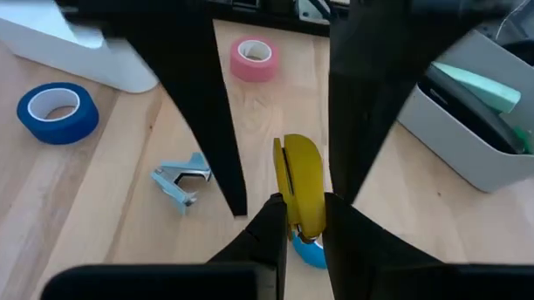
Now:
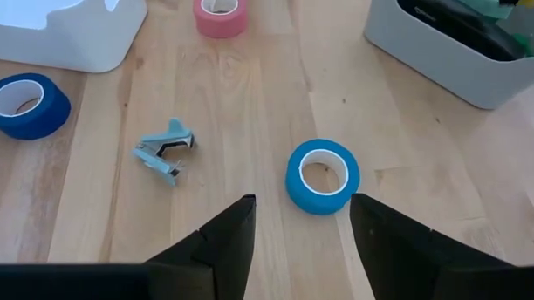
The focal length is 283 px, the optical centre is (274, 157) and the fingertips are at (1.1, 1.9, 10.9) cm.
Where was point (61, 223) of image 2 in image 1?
[67, 234]
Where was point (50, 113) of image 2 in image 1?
[80, 124]
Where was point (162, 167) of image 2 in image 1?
[178, 195]
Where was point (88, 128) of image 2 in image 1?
[111, 143]
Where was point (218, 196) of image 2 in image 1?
[225, 231]
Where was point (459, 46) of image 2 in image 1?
[464, 130]
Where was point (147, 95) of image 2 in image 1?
[173, 122]
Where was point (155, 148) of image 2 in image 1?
[173, 175]
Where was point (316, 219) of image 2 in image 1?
[316, 271]
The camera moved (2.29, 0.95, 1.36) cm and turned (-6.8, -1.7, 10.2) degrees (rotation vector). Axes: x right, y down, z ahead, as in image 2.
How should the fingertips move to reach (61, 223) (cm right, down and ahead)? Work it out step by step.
Same point in image 1: (67, 234)
Lens distortion: small
With the camera's turn undone = (67, 234) rotated by (6.8, 1.7, -10.2) degrees = (99, 230)
Shift in x = 99 - 61 = 38 px
Pixels from centre = 99 - 274 = -175 px
Depth = (focal length × move right - pixels from centre × move ahead) / shift = (283 × 2.29 - (-175) × 1.36) / 38 = (648.07 - (-238)) / 38 = 886.07 / 38 = 23.3 cm
Right of the camera ≈ -17.8 cm
Down from the camera ≈ 5.5 cm
From the fingertips = (right, down, depth) - fingertips = (-17.8, 5.5, 23.3) - (1.1, 1.9, 10.9) = (-18.9, 3.6, 12.4) cm
Would closing now pinch that exact spot? no
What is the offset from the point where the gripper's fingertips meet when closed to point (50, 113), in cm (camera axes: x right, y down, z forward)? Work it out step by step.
Same point in image 1: (80, 124)
Lens distortion: small
With the camera's turn undone = (80, 124) rotated by (6.8, 1.7, -10.2) degrees = (84, 125)
Shift in x = 84 - 50 = 34 px
Pixels from centre = 84 - 274 = -190 px
Depth = (focal length × move right - pixels from centre × move ahead) / shift = (283 × 2.29 - (-190) × 1.36) / 34 = (648.07 - (-258.4)) / 34 = 906.47 / 34 = 26.7 cm
Right of the camera ≈ -21.5 cm
Down from the camera ≈ -4.2 cm
From the fingertips = (right, down, depth) - fingertips = (-21.5, -4.2, 26.7) - (1.1, 1.9, 10.9) = (-22.6, -6.1, 15.8) cm
Would closing now pinch that exact spot? no
